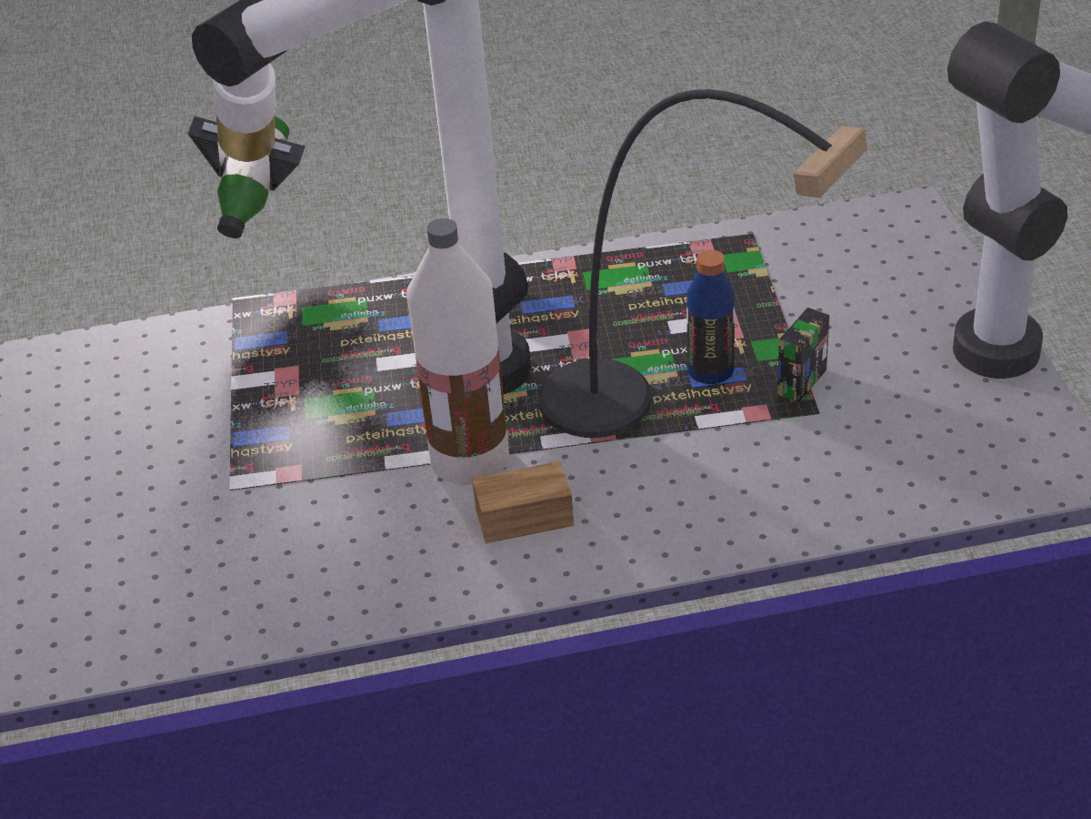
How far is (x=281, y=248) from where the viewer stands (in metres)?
3.42

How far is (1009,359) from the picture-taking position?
1.99m

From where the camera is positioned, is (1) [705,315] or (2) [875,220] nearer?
(1) [705,315]

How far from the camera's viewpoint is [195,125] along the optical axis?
6.725 feet

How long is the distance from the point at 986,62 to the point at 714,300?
0.40m

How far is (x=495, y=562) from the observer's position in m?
1.84

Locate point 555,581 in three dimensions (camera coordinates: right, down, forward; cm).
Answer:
(1.0, 17.6, 182.0)

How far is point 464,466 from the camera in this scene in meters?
1.92

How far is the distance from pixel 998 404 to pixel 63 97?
2.57 metres

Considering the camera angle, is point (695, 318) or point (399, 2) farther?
point (695, 318)

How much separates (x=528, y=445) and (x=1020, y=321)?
568mm

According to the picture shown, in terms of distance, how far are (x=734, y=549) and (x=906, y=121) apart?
2.00m

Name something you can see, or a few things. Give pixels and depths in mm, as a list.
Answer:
- box (803, 354): 1961 mm
- bottle (457, 359): 1820 mm

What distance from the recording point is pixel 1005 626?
1.71m

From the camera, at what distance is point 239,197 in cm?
209.3

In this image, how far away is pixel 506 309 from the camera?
78.24 inches

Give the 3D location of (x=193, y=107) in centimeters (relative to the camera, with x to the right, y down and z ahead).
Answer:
(-76.1, -65.1, 383.4)
